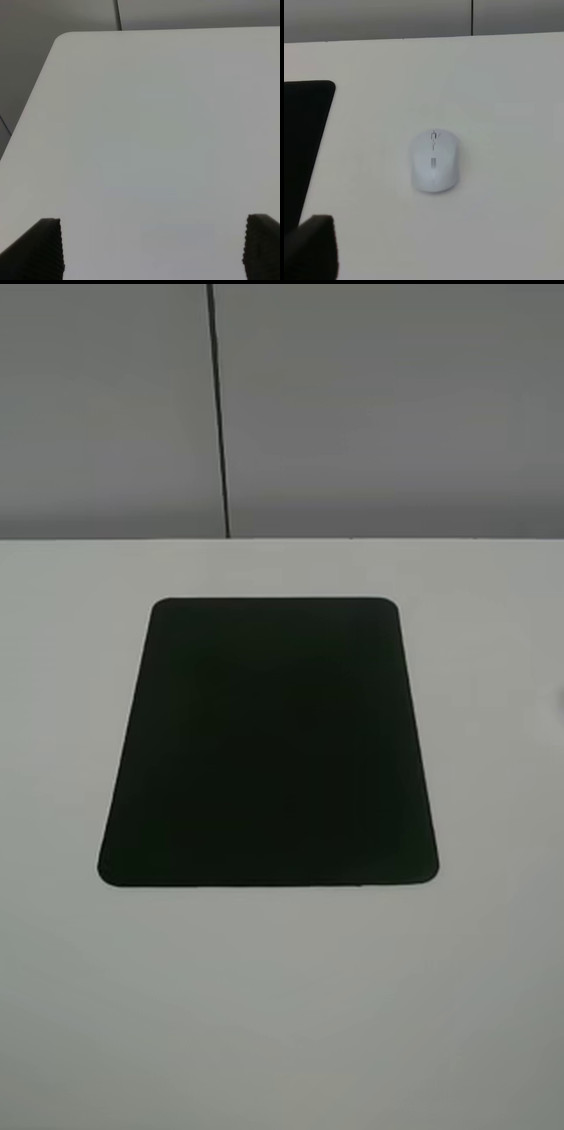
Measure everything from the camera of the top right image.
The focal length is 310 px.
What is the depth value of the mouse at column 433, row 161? 41.9 cm.
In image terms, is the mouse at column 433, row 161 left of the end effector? Yes.
